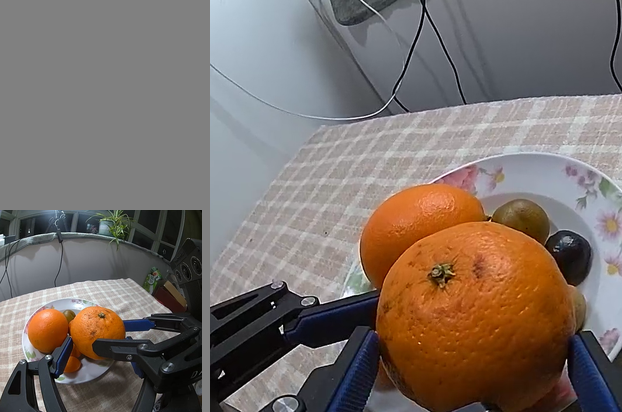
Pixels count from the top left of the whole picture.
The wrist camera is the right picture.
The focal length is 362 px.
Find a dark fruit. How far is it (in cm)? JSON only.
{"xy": [569, 248], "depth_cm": 17.9}
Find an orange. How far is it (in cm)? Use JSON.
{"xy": [473, 318], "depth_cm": 10.2}
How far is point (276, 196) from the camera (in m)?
0.462
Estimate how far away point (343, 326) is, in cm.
14.8
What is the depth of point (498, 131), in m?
0.317
